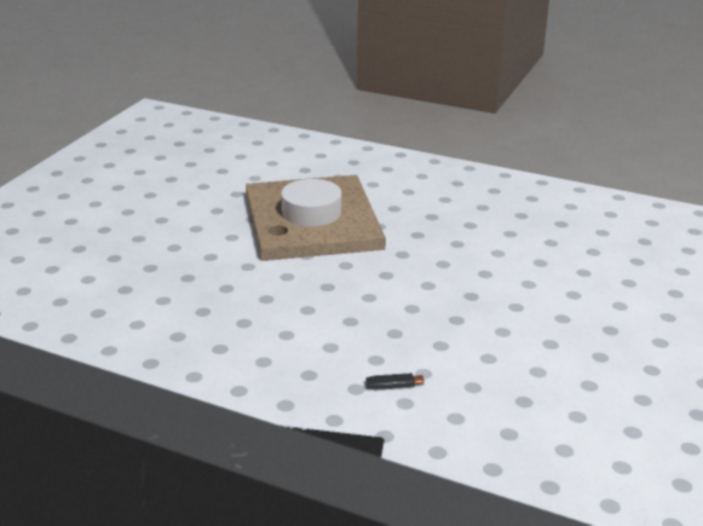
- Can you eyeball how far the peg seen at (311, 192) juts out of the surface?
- 0.7 inches
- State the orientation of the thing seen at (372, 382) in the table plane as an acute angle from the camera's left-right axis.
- 8 deg
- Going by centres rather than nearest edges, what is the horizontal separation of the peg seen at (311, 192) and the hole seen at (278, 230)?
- 1.7 inches
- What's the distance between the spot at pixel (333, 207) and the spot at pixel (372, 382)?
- 8.3 inches
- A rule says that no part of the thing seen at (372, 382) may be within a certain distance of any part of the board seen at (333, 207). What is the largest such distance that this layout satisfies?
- 6.6 inches
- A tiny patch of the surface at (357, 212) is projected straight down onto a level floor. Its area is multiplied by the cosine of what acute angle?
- 0 deg
